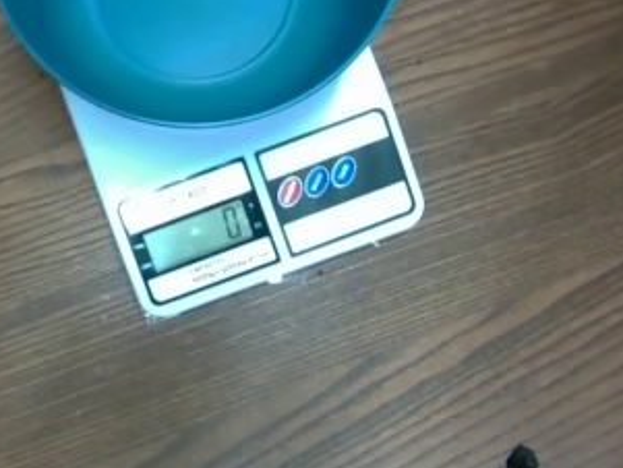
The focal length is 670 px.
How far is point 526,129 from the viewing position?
0.39 m

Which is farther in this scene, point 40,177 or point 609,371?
point 609,371

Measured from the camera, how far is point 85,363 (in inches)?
13.15

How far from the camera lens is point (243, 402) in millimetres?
347

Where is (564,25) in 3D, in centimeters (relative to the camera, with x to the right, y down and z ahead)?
(13.1, -11.0, 39.5)

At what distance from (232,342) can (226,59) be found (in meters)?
0.14

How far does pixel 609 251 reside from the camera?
389 millimetres

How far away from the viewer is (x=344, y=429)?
0.36 m

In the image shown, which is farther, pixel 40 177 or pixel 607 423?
pixel 607 423

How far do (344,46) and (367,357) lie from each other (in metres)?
0.16

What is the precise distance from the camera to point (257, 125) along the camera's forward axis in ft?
1.11

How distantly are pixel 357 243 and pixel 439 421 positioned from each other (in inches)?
4.08

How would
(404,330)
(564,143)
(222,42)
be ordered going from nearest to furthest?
1. (222,42)
2. (404,330)
3. (564,143)

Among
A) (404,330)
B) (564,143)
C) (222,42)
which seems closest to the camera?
(222,42)

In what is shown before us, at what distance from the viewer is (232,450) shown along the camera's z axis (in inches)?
13.55

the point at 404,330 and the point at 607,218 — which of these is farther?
the point at 607,218

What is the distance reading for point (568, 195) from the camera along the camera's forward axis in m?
0.39

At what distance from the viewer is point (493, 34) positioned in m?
0.39

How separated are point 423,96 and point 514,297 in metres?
0.12

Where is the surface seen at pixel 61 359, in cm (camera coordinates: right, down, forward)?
(-13.0, 6.5, 33.2)

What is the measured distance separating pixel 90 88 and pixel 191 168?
0.241 feet

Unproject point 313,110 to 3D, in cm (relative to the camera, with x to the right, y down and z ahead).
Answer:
(-0.1, -6.1, 34.4)
